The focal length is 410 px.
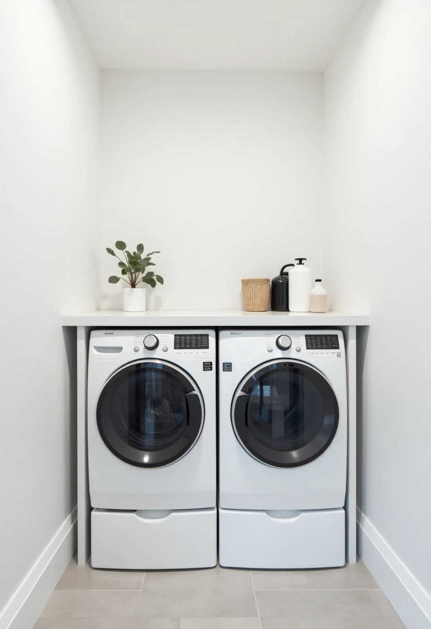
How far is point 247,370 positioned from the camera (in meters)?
1.72

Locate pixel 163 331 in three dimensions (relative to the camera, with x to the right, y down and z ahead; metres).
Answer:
(-0.23, 0.07, 1.78)

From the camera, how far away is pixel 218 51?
7.32 feet

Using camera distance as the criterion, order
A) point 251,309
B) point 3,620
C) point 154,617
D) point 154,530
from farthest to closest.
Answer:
point 251,309 > point 154,530 > point 154,617 > point 3,620

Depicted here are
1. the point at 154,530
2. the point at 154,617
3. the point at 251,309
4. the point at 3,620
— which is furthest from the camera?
the point at 251,309

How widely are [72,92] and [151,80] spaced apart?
0.69 metres

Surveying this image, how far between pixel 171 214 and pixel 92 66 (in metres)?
0.91

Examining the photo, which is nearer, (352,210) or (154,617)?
(154,617)

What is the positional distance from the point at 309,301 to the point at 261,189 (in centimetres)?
81

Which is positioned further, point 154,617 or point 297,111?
point 297,111

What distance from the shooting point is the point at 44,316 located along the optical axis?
1.57 m

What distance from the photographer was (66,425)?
1.79 m

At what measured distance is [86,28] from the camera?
2041mm

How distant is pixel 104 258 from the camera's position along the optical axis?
8.09 ft

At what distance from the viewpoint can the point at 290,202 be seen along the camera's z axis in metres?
2.48

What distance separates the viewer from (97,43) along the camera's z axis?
2.17m

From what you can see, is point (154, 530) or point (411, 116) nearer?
point (411, 116)

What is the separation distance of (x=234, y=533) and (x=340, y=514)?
18.1 inches

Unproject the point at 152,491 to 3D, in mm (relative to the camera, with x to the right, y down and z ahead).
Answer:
(-267, 751, 1722)

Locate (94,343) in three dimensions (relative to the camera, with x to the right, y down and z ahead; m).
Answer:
(-0.52, 0.12, 1.75)

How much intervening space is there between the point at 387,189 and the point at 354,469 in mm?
1192

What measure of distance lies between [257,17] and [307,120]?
0.68m

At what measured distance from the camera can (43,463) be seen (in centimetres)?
155
